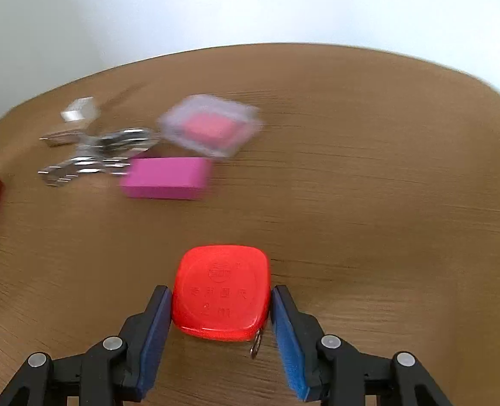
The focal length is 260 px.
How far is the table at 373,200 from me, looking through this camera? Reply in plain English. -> The table at 373,200 appears at a camera distance of 0.194 metres.
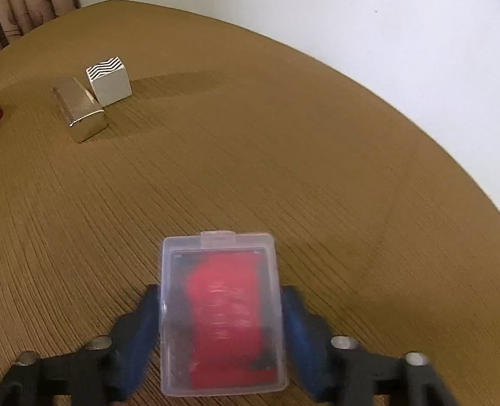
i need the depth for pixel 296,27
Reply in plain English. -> From the lens, pixel 296,27 is about 0.277 metres away.
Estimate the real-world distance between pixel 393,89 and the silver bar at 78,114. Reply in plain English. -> The direct distance between pixel 393,89 and the silver bar at 78,114 works out to 0.303 metres.
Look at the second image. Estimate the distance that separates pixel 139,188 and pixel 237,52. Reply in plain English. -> The Euclidean distance from pixel 139,188 to pixel 237,52 measures 0.191 metres.
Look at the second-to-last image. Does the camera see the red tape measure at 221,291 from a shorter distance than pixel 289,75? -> yep
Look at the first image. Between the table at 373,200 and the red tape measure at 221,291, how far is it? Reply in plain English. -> As the crow flies, the red tape measure at 221,291 to the table at 373,200 is 0.144 metres.
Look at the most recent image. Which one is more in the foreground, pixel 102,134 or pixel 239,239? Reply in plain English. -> Looking at pixel 102,134 and pixel 239,239, what sits nearer the lens is pixel 239,239.
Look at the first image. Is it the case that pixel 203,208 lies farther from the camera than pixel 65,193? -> nope
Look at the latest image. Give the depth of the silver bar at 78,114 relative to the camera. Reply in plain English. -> The silver bar at 78,114 lies at roughly 0.151 metres from the camera.
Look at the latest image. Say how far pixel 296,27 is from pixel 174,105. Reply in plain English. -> A straight line from pixel 296,27 to pixel 174,105 would be 0.211 metres long.
